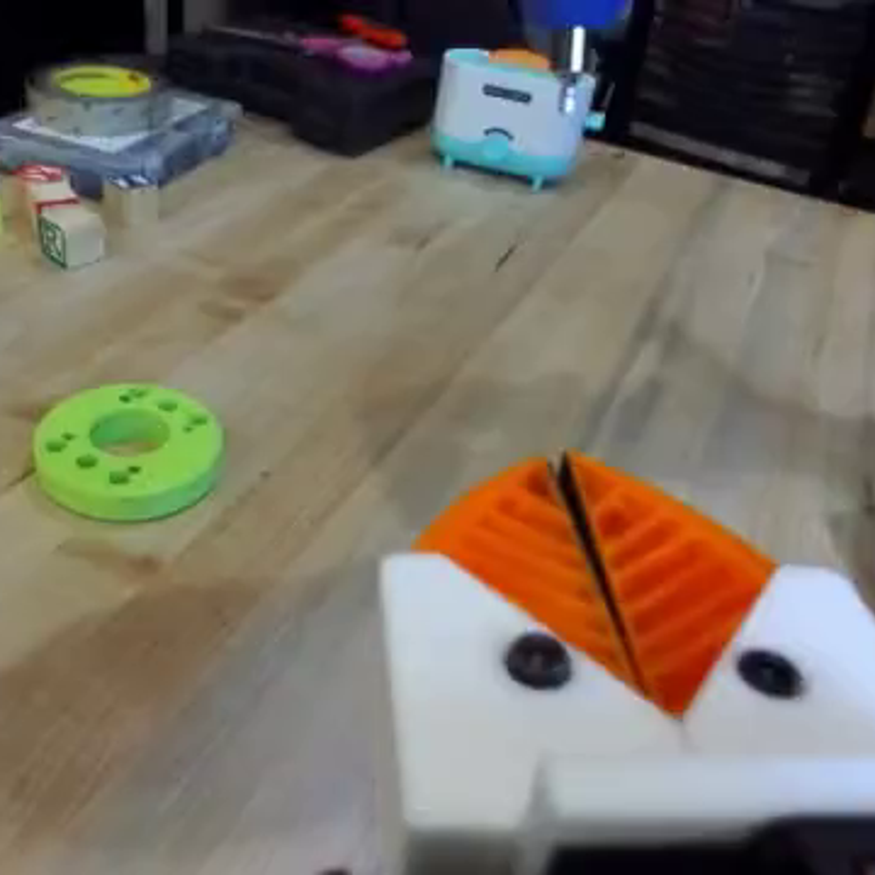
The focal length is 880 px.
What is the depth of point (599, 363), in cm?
56.3
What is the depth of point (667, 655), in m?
0.123
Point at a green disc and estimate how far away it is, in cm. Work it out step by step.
Pixel: (127, 438)
Endpoints: (35, 453), (222, 453)
Size in the image = 222 - 35 = 187 px
True size ~ 8.6 cm
Depth = focal length * true size / size in the image = 880 * 8.6 / 187 = 40.5 cm
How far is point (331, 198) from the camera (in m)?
0.731
